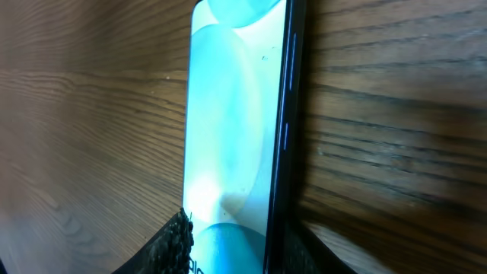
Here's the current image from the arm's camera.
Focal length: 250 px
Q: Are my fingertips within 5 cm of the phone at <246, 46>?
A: no
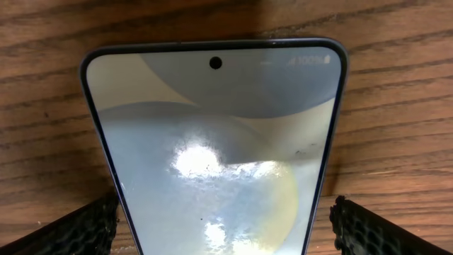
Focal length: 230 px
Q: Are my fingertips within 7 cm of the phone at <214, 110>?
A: yes
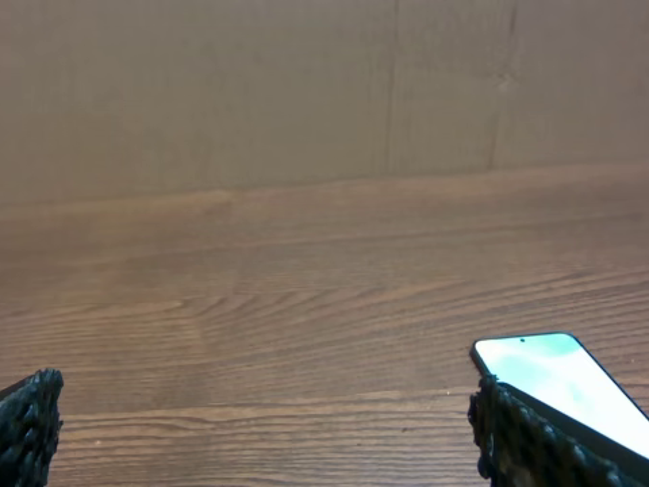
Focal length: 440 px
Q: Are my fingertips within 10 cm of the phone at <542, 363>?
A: no
